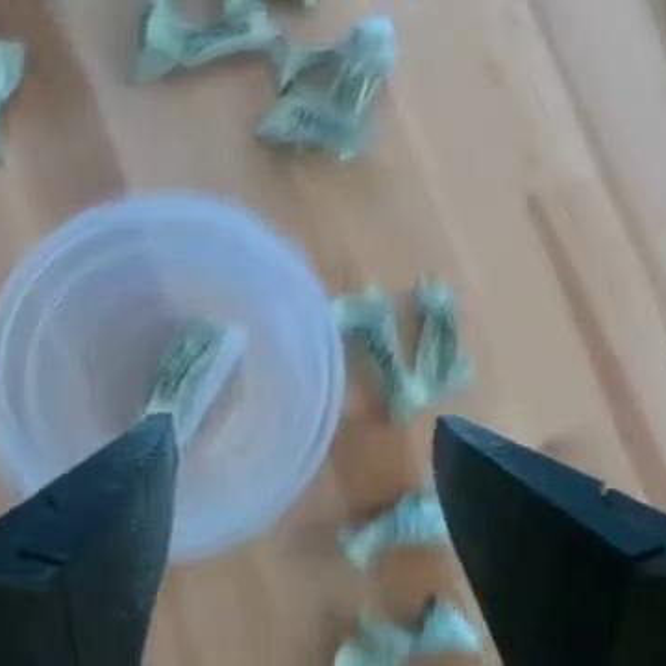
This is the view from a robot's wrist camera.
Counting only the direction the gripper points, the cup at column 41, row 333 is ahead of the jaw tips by 9 cm.
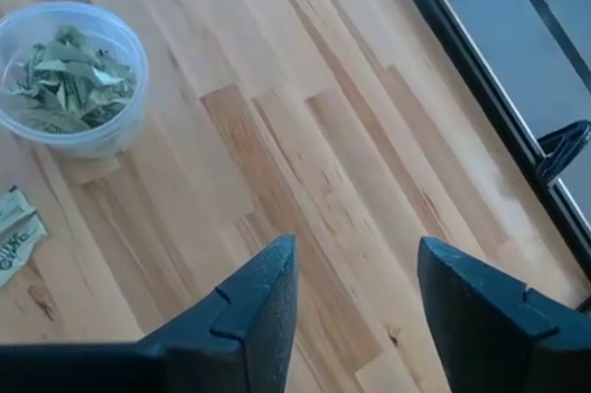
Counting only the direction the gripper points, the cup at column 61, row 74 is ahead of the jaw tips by 21 cm.
